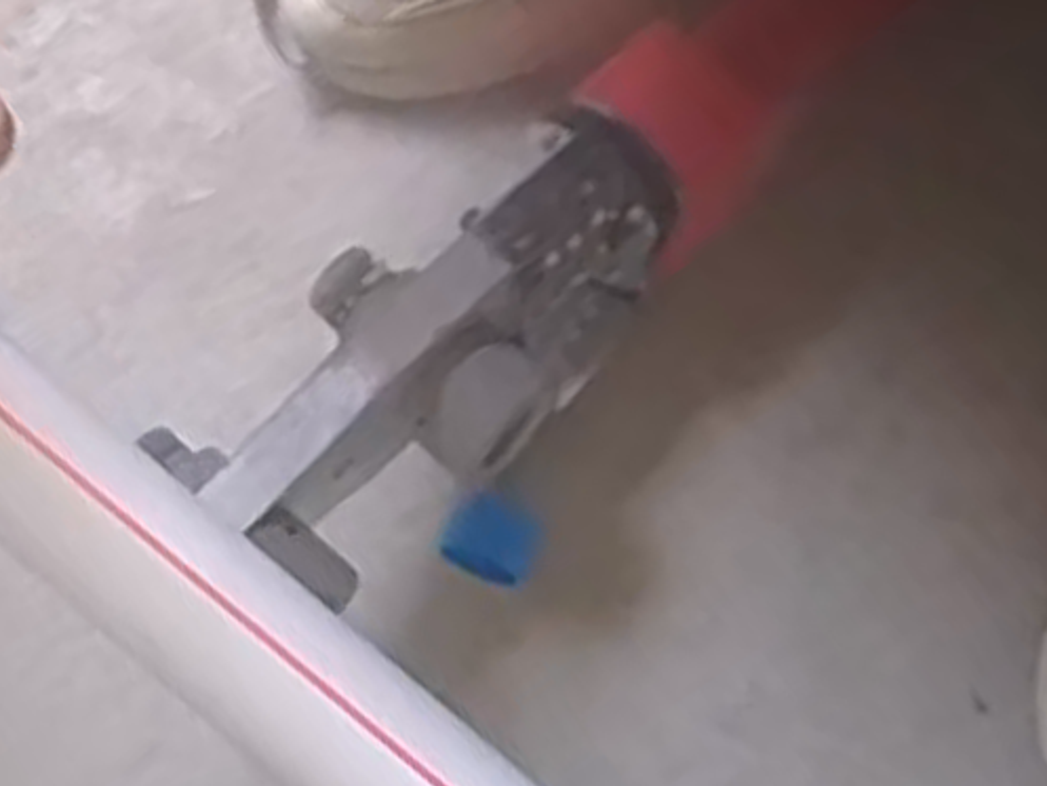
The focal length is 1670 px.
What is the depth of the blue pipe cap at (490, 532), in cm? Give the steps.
Edge pixels: (451, 514), (536, 557)
True span ≈ 3.0 cm
Span in the image = sqrt((536 - 451)^2 + (557 - 514)^2) = 95 px
Depth = focal length * true span / span in the image = 1670 * 3.0 / 95 = 52.7 cm
